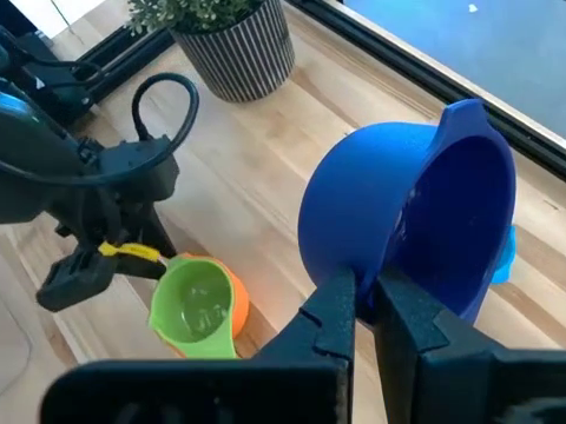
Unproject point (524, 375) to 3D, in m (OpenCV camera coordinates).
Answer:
(0.022, 0.015, 0.033)

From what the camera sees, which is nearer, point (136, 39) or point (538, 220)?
point (538, 220)

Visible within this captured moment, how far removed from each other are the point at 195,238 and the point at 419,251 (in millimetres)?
333

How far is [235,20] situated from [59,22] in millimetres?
420

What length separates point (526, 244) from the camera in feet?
1.166

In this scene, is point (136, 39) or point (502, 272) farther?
point (136, 39)

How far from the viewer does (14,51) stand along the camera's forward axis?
0.483 m

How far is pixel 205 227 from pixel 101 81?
28.8 cm

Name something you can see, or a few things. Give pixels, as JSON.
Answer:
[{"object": "purple plastic measuring cup", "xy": [405, 224]}]

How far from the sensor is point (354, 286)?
0.087 m

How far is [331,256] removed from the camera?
110 mm

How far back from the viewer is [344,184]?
11.1 cm

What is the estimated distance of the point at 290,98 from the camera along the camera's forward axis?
499mm

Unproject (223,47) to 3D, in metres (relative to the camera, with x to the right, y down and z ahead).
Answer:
(-0.063, -0.179, 0.427)

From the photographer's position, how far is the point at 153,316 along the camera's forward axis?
13.73 inches

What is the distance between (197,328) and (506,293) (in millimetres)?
297

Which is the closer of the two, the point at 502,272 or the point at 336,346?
the point at 336,346

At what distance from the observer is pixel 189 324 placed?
0.373 metres
